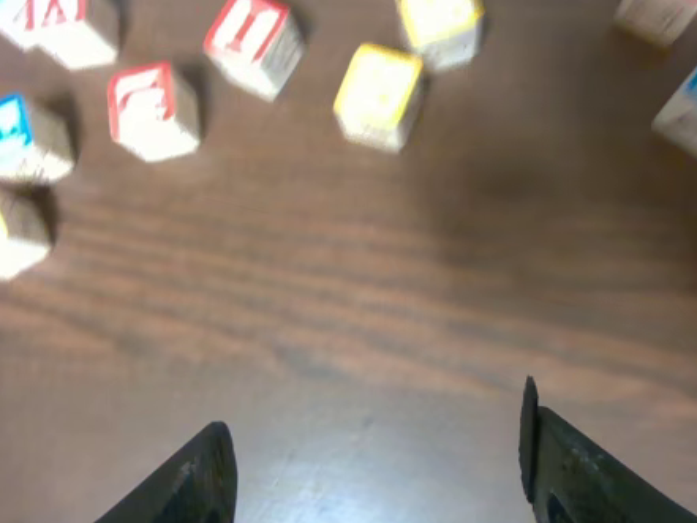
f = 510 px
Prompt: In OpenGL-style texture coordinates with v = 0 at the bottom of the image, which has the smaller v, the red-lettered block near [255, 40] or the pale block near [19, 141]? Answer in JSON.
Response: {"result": "the pale block"}

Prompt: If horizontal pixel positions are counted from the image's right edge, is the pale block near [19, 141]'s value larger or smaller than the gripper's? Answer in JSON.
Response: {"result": "larger"}

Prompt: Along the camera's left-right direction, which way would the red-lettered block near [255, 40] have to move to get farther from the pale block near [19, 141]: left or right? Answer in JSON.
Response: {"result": "right"}

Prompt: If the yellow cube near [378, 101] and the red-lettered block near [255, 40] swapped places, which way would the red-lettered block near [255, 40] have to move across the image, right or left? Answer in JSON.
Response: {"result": "right"}

